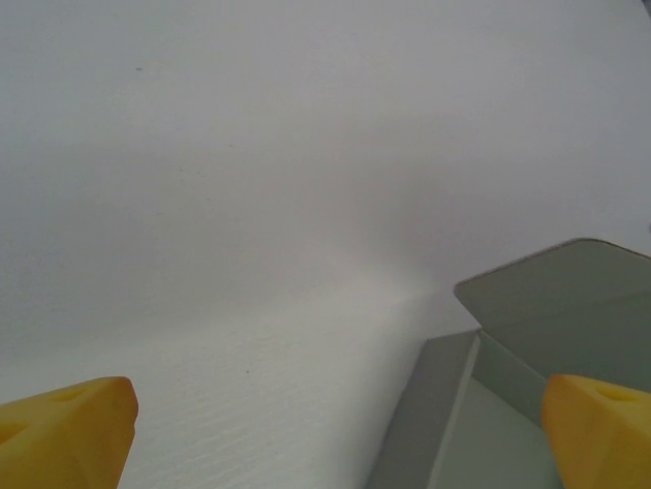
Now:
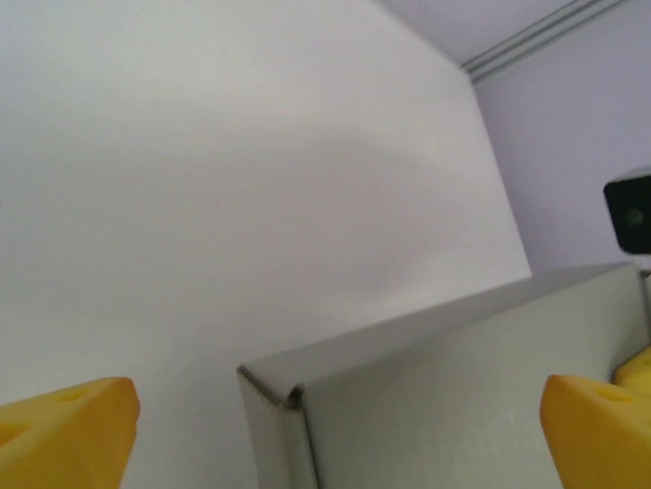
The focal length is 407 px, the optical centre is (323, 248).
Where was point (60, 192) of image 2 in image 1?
[257, 139]
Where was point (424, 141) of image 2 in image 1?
[570, 71]
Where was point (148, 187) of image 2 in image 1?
[307, 133]
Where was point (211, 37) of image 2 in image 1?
[342, 23]
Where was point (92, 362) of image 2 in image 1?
[283, 237]
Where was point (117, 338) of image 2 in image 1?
[296, 225]
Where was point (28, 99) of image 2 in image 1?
[236, 88]
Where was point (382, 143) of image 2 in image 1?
[514, 80]
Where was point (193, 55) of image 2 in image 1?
[331, 39]
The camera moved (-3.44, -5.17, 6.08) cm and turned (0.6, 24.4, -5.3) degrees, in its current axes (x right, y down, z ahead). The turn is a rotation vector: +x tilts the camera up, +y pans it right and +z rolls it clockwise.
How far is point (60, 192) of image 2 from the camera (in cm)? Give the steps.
In image 1: (257, 139)
Lens distortion: small
Without the rotation = (257, 139) rotated by (-0.6, -24.4, 5.3) degrees = (67, 109)
Disparity in y = 109 − 192 = -83 px
Pixels from centre = 109 − 248 = -139 px
Depth = (focal length × move down − pixels from centre × move ahead) ÷ disparity = (407 × (-5.17) − (-139) × 6.08) ÷ (-83) = (-2104.19 − (-845.12)) ÷ (-83) = -1259.07 ÷ (-83) = 15.2 cm
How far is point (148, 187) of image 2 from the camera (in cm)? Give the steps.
In image 1: (307, 133)
Lens distortion: small
Without the rotation = (307, 133) rotated by (-0.6, -24.4, 5.3) degrees = (132, 115)
Disparity in y = 115 − 187 = -72 px
Pixels from centre = 115 − 248 = -133 px
Depth = (focal length × move down − pixels from centre × move ahead) ÷ disparity = (407 × (-5.17) − (-133) × 6.08) ÷ (-72) = (-2104.19 − (-808.64)) ÷ (-72) = -1295.55 ÷ (-72) = 18.0 cm
